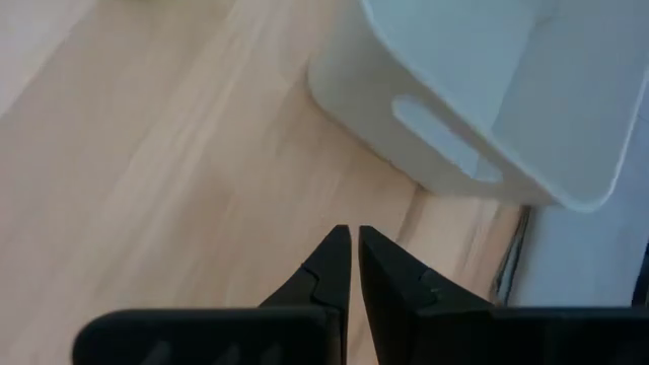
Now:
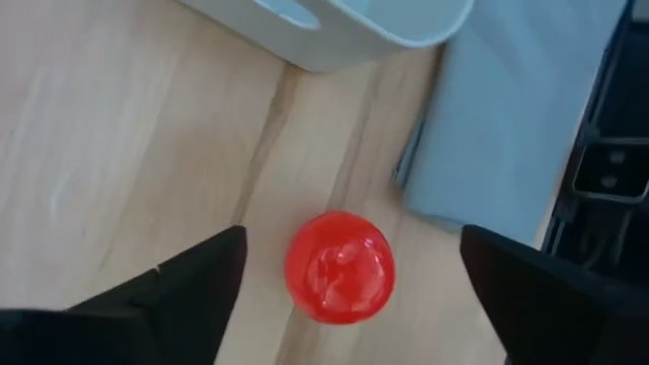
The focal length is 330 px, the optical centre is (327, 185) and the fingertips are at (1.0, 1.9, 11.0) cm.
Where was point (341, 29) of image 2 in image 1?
[516, 187]
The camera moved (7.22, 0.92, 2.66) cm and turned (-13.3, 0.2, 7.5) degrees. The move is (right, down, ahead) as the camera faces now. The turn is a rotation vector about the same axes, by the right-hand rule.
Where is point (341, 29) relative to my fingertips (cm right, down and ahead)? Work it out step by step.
Match in image 1: (516, 187)
Lens distortion: small
Without the rotation = (516, 187) rotated by (13.3, -0.2, -7.5) degrees = (515, 84)
Disparity in x = 515 − 341 = 174 px
Pixels from centre = 515 − 327 = 188 px
Depth = (focal length × move right − pixels from centre × move ahead) / disparity = (330 × 7.22 − 188 × 2.66) / 174 = (2382.6 − 500.08) / 174 = 1882.52 / 174 = 10.8 cm
Right of the camera = (x − centre x) × depth / focal length = (341 − 327) × 10.8 / 330 = 0.5 cm
Down from the camera = (y − centre y) × depth / focal length = (29 − 185) × 10.8 / 330 = -5.1 cm
Offset = (right, down, depth) − fingertips = (0.5, -5.1, 10.8) − (1.0, 1.9, 11.0) = (-0.5, -7.0, -0.2) cm
If I closed now, would that point be between the fingertips? no
